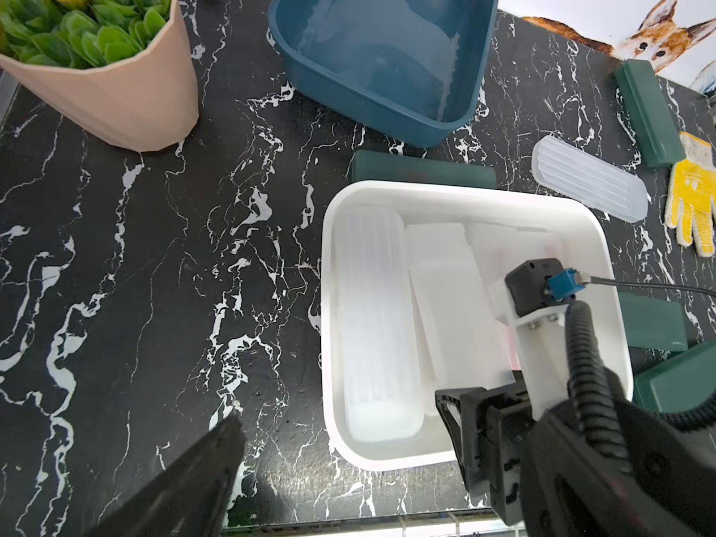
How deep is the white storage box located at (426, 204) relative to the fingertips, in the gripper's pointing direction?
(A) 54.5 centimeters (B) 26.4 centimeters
B
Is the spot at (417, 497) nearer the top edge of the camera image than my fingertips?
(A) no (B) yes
A
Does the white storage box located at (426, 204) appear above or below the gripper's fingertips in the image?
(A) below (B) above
B
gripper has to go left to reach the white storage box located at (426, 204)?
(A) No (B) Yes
A
